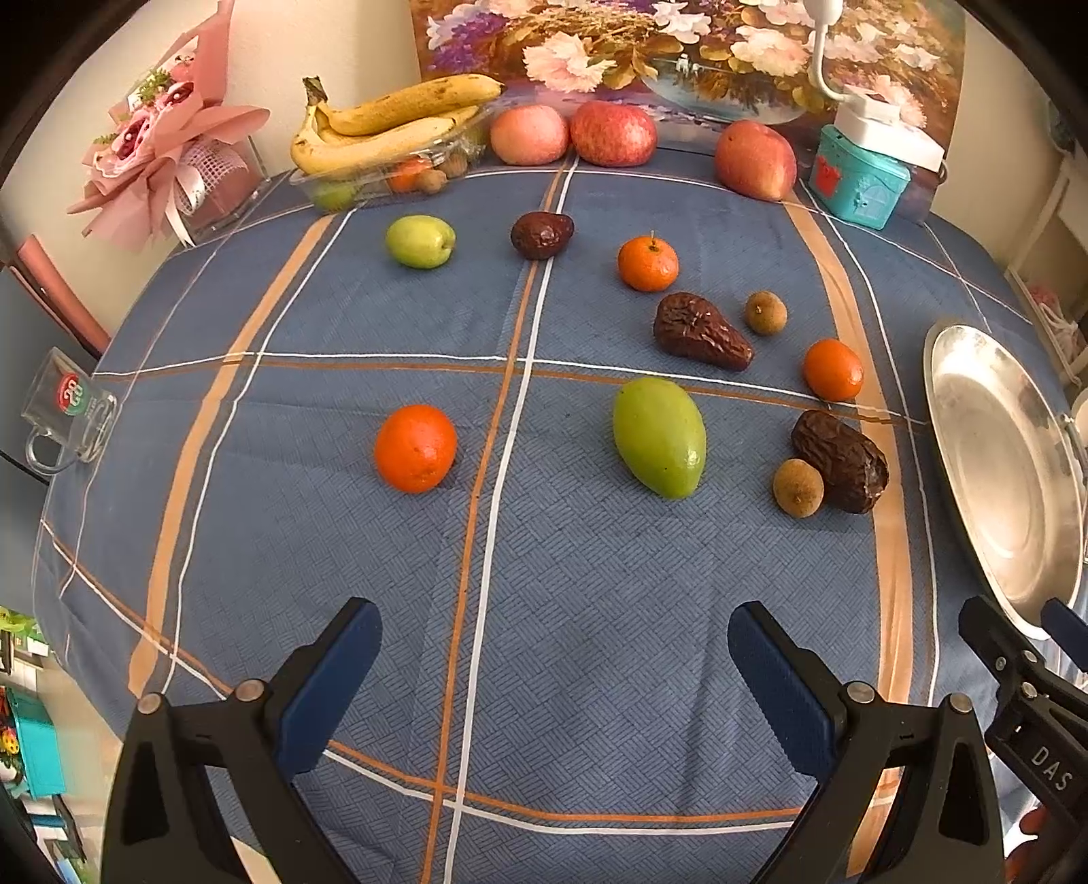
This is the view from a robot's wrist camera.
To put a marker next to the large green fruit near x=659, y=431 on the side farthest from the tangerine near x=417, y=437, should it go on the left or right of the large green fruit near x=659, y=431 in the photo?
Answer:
right
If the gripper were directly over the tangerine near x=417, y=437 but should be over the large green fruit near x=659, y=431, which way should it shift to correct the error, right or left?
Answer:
right
